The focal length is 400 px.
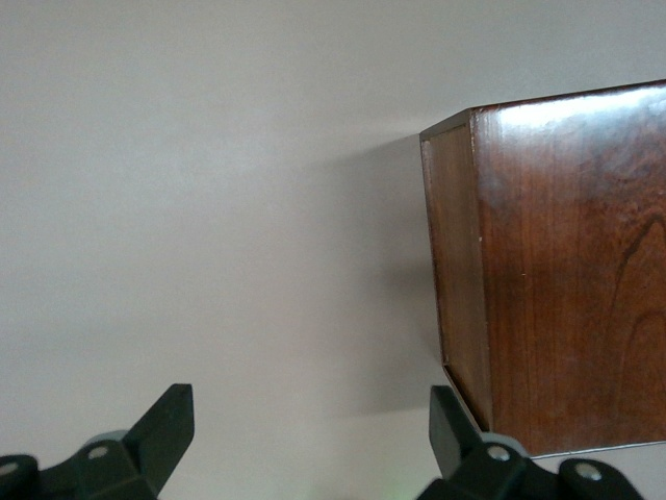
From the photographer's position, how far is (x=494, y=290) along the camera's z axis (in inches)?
14.57

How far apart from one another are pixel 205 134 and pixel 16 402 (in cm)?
51.4

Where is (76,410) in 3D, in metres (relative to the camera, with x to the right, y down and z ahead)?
(-0.408, 0.246, 0.628)

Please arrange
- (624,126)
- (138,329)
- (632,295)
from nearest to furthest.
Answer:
(624,126)
(632,295)
(138,329)

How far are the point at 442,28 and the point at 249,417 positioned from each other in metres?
0.625

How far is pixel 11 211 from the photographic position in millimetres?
571

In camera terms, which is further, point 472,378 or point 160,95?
point 160,95

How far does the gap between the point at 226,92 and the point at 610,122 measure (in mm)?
444

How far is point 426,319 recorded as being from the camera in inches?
23.58

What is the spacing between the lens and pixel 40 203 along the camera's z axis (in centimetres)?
56.9

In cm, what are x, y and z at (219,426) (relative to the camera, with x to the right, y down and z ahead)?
(-18.5, 27.1, 63.3)

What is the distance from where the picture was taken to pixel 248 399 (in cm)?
62.4

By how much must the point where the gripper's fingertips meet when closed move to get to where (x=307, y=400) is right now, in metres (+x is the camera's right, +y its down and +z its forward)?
(-0.034, 0.164, 0.460)

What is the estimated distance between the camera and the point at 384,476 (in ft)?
2.130

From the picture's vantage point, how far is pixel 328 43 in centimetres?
52.9

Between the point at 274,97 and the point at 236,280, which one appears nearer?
the point at 274,97

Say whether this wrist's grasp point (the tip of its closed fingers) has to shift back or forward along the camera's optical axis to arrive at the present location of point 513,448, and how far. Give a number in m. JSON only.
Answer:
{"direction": "back", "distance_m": 0.055}

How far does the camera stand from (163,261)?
23.00 inches

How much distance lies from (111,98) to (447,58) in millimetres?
455

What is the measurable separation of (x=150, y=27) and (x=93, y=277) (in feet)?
1.169

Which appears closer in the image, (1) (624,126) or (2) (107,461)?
(2) (107,461)

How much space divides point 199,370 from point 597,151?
57.8 centimetres

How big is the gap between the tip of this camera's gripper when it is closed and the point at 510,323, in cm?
27.4

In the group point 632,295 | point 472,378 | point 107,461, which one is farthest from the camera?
point 472,378

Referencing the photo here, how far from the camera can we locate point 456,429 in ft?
0.385

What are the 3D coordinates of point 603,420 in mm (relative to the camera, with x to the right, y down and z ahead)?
(264, 164, 396)

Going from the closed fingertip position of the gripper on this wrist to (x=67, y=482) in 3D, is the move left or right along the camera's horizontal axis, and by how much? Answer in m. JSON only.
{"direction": "left", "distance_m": 0.057}
